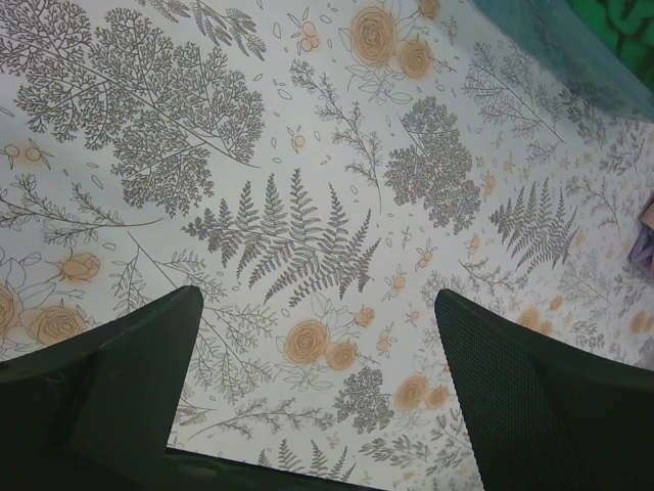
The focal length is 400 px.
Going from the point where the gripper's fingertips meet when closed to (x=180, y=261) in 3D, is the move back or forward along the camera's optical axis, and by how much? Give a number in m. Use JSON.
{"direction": "forward", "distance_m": 0.115}

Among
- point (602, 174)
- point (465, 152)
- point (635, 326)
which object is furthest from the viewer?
point (635, 326)

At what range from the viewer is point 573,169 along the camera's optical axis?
433 millimetres

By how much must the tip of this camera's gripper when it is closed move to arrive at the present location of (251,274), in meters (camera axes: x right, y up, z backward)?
(-0.047, 0.000, -0.141)

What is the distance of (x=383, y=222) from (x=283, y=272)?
9.5 cm

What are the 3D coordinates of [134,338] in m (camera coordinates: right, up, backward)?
(-0.046, -0.022, -0.099)

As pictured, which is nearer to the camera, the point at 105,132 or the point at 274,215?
the point at 105,132

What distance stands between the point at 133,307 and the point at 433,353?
287mm

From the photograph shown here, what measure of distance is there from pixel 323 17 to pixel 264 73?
2.22 inches

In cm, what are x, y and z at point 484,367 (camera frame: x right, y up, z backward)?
(4.4, -3.1, -10.6)

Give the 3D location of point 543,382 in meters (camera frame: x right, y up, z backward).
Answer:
(0.044, -0.026, -0.078)

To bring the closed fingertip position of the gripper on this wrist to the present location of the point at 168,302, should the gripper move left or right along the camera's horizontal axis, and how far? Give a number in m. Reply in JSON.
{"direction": "left", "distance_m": 0.046}

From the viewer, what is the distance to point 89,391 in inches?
3.16

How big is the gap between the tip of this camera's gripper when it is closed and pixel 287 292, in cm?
16.1

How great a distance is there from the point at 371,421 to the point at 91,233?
300mm

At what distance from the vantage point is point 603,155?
452mm

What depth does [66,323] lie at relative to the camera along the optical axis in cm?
24.2

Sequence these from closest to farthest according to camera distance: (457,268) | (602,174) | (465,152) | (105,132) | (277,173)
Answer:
1. (105,132)
2. (277,173)
3. (465,152)
4. (457,268)
5. (602,174)

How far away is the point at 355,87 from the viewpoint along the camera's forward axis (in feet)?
0.948

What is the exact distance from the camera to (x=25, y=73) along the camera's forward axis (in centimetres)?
20.3

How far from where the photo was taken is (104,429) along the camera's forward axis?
8.6 cm

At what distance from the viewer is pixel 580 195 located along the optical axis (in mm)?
452

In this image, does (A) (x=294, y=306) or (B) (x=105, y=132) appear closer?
(B) (x=105, y=132)

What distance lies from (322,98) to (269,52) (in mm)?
47

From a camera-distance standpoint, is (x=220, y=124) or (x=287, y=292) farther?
(x=287, y=292)

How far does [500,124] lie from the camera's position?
1.196 ft

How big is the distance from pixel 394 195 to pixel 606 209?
327mm
